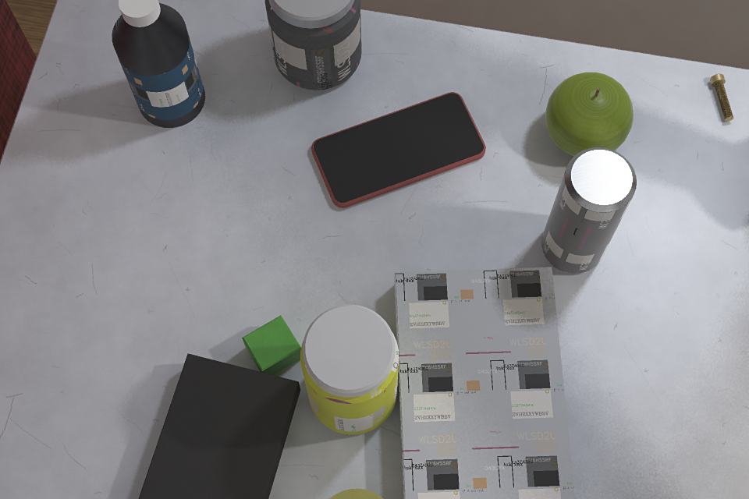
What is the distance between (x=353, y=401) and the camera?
0.77 m

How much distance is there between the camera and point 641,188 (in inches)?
37.39

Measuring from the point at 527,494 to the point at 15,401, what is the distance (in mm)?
411

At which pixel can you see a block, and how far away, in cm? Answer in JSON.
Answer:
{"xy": [272, 346], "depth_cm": 86.8}

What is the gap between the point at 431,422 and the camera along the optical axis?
2.762ft

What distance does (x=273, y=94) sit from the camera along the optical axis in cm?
98.6

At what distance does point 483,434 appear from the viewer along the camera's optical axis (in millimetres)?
838

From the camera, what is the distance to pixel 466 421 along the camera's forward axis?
842 mm

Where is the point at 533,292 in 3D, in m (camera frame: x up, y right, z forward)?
(-0.035, 0.128, 0.881)

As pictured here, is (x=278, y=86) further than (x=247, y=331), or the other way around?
(x=278, y=86)

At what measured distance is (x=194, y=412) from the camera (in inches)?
33.46

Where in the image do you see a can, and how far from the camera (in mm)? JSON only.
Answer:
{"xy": [587, 209], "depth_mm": 800}

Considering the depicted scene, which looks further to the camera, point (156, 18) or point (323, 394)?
point (156, 18)

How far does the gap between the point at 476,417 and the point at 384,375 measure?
117 mm

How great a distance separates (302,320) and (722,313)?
0.35 metres

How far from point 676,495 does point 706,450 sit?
0.04 metres

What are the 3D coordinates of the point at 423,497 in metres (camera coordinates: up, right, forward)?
(-0.185, 0.036, 0.821)

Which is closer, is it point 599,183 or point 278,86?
point 599,183

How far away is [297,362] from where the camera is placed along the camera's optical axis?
89.2 centimetres
